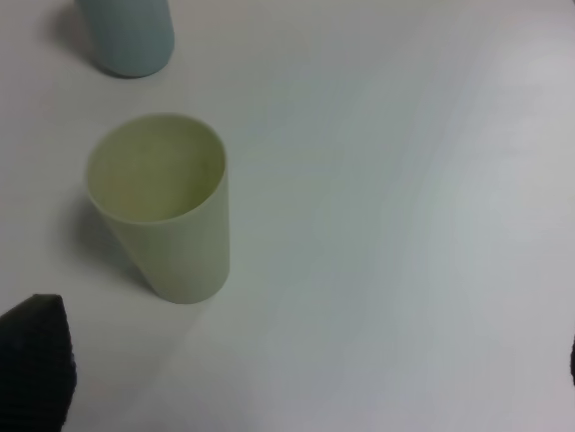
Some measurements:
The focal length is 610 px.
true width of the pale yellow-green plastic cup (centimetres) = 6.7
